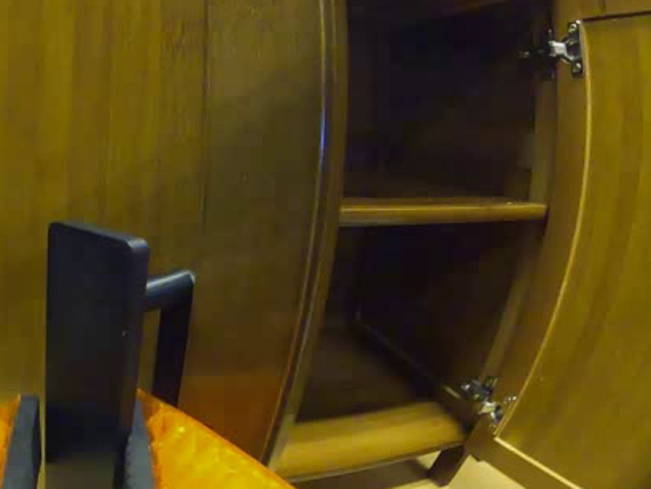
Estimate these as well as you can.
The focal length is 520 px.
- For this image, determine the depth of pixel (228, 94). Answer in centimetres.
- Roughly 14 cm.
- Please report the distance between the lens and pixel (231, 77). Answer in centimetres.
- Roughly 14 cm.
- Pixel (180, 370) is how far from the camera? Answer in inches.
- It's 6 in away.
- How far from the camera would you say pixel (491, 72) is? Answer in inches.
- Maybe 20 in.
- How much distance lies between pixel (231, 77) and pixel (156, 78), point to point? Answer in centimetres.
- Best guess: 3 cm.
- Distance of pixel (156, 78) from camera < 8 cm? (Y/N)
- N
